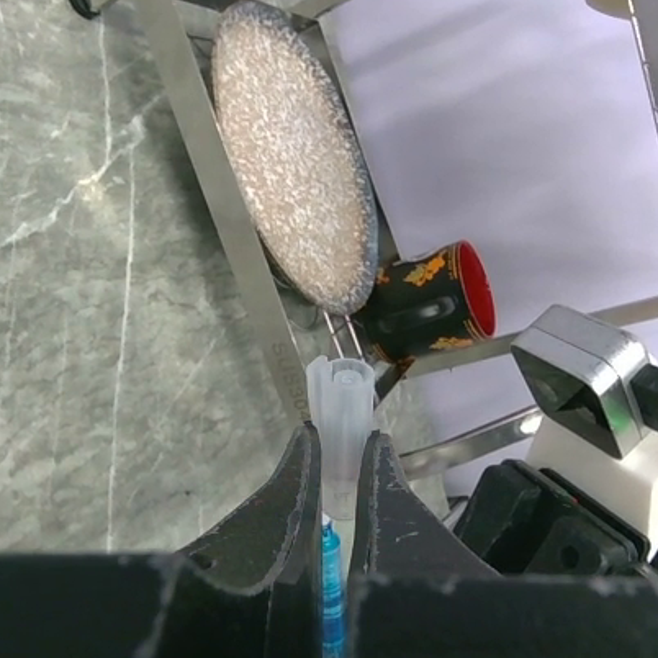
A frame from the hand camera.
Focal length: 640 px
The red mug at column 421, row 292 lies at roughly 61.2 centimetres from the camera.
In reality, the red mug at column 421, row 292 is 9.3 centimetres wide.
